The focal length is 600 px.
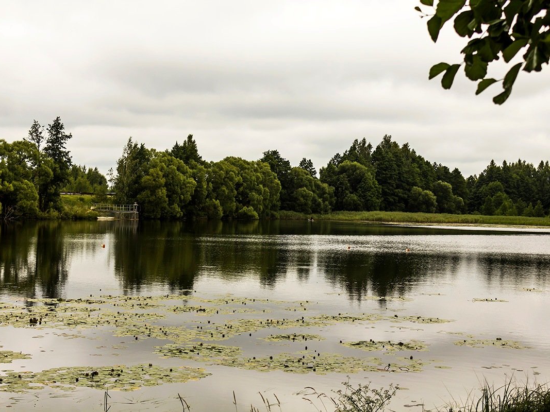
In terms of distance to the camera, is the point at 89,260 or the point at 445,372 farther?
the point at 89,260

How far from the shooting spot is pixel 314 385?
1370cm

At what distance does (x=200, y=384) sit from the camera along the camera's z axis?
44.0 ft

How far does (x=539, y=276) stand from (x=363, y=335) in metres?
24.9

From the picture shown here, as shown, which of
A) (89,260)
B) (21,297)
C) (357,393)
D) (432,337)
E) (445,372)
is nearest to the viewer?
(357,393)

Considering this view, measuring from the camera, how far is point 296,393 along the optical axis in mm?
13134

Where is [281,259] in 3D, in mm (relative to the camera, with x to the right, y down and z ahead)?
(471, 4109, 45595)

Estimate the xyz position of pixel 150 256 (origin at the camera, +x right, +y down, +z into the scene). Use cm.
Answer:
(-929, 380, 4470)

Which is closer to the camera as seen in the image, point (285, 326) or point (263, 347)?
point (263, 347)

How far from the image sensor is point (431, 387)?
13969 mm

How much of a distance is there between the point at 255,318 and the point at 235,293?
635cm

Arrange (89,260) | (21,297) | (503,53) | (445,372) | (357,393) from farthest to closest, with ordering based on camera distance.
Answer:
(89,260) → (21,297) → (445,372) → (357,393) → (503,53)

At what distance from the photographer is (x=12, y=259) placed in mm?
37995

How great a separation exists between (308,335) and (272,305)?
5789 millimetres

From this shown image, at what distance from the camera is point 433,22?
473 cm

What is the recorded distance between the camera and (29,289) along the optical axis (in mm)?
26710

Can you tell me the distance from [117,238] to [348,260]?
2914cm

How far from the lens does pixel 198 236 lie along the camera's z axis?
238ft

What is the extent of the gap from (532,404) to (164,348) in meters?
9.91

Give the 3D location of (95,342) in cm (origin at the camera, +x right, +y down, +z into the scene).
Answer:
(-509, 387, 1696)

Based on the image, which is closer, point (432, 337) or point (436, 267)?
point (432, 337)

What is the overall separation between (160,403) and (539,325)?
16.0 meters

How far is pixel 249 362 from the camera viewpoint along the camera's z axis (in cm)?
1533
